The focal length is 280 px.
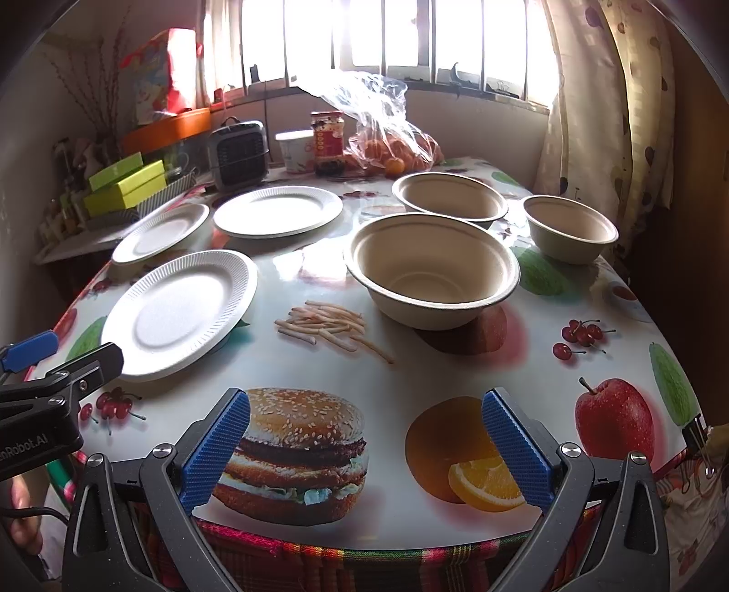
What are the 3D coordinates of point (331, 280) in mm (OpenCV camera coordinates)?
(-29, -26, 246)

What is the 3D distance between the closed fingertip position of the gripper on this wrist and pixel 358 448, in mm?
38

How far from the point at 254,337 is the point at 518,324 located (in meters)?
0.207

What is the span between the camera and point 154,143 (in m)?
0.517

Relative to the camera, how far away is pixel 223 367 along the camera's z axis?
0.576 ft

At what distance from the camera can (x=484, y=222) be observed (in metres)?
0.243

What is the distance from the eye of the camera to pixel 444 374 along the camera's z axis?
17.2cm

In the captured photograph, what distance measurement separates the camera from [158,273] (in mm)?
257

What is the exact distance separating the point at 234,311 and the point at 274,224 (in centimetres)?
18.2

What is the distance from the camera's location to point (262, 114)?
653mm

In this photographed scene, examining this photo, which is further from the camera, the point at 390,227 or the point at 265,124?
the point at 265,124

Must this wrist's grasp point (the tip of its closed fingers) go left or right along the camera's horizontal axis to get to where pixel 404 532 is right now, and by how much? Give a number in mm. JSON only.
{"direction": "right", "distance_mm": 18}

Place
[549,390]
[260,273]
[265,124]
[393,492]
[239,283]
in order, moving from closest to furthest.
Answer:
[393,492] < [549,390] < [239,283] < [260,273] < [265,124]

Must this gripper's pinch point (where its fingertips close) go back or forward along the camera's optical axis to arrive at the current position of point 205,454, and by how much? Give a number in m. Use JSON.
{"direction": "back", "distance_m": 0.062}

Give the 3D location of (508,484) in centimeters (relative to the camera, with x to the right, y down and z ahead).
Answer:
(7.6, 9.2, 11.2)

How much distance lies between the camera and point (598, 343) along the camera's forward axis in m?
0.176

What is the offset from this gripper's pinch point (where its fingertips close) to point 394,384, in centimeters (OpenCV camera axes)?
(1.8, 1.0, 3.8)

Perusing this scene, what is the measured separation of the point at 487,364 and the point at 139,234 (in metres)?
0.520

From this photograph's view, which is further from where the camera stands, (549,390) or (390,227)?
(390,227)

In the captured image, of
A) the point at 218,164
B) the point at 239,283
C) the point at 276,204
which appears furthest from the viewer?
the point at 218,164

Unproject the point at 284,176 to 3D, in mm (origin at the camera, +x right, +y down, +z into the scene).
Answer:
(-169, -283, 532)

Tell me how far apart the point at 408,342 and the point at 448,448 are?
0.081 meters

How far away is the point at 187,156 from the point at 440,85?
747mm

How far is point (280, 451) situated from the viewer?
134 mm

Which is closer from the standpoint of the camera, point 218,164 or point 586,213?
point 586,213

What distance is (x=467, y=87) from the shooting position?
56.6cm

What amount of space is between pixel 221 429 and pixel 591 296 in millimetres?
320
